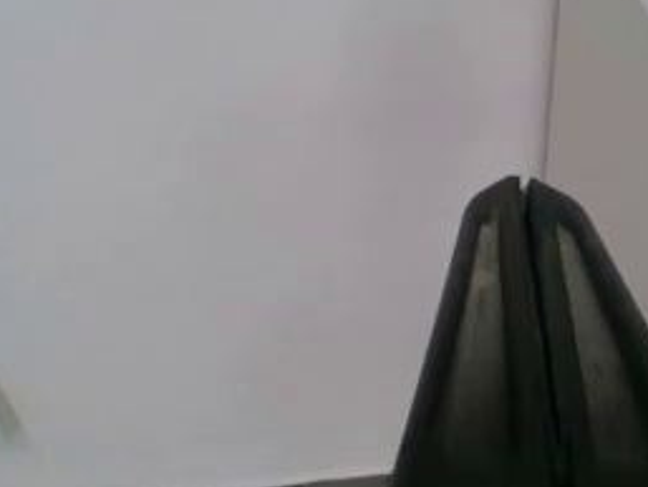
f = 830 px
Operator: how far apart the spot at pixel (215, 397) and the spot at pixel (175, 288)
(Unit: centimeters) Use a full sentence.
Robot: Measured point to point, the spot at pixel (215, 397) and the spot at pixel (175, 288) are 17.1 cm apart.
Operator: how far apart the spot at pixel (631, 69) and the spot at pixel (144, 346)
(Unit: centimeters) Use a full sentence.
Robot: Measured point to point, the spot at pixel (631, 69) and the spot at pixel (144, 346) are 59.7 cm apart.
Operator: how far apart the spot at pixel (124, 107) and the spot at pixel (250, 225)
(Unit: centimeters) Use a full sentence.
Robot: Measured point to point, the spot at pixel (124, 107) and the spot at pixel (250, 225) are 15.7 cm apart.
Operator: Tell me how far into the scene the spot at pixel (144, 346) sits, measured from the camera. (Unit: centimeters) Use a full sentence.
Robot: From where the picture was taken, the spot at pixel (144, 346) is about 89.2 cm away.
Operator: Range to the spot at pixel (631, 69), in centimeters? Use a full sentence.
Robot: The spot at pixel (631, 69) has a depth from the camera of 46.5 cm.
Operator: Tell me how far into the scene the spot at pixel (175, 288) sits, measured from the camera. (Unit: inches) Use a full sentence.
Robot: From where the picture was taken, the spot at pixel (175, 288) is about 33.0 in away.
